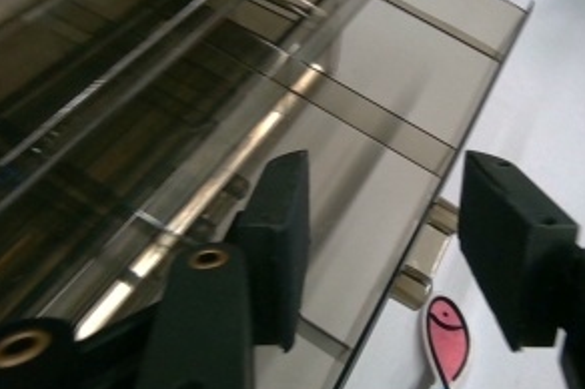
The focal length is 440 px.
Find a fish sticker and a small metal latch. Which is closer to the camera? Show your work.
Fish sticker: at (443, 323), depth ≈ 19.2 cm
Small metal latch: at (415, 279), depth ≈ 11.9 cm
Compare the depths: 11.9 < 19.2
Closer: small metal latch
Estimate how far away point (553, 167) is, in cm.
25.4
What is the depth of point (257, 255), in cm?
7.2
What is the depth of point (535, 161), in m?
0.255
